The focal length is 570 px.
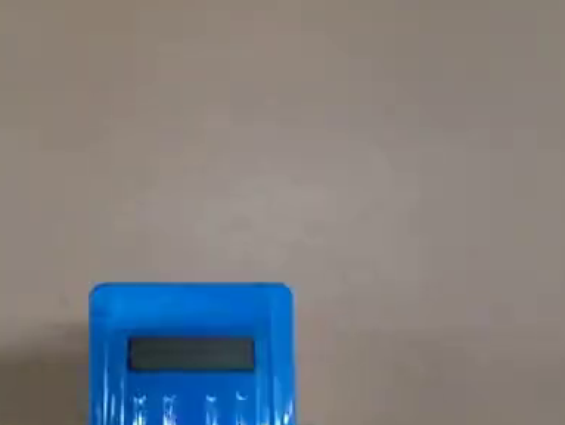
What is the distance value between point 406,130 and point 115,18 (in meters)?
0.16

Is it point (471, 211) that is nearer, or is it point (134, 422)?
point (134, 422)

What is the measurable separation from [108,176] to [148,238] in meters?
0.04

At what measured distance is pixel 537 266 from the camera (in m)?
0.31

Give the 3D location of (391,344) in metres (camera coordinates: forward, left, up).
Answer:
(0.284, -0.054, -0.066)

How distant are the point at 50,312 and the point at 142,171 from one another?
0.08 meters

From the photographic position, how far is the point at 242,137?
287 mm

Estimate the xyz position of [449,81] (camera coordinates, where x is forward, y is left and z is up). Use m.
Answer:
(0.312, -0.086, 0.068)

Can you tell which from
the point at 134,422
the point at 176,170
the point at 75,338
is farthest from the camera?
the point at 176,170

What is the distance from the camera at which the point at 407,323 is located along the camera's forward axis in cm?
28.7

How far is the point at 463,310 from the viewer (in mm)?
294

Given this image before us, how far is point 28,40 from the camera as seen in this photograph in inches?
10.82

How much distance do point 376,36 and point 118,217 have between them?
163 millimetres

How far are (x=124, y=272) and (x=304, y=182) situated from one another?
0.10 m

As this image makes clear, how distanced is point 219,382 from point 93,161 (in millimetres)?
174

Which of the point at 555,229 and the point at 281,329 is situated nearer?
the point at 281,329

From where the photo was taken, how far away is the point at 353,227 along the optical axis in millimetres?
291

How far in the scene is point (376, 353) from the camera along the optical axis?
282mm

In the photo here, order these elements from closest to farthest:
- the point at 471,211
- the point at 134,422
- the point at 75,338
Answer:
the point at 134,422, the point at 75,338, the point at 471,211

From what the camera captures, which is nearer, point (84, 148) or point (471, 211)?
point (84, 148)

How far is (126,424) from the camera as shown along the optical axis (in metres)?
0.12

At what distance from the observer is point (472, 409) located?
0.939ft

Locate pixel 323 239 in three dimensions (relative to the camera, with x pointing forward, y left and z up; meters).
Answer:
(0.287, -0.020, -0.014)
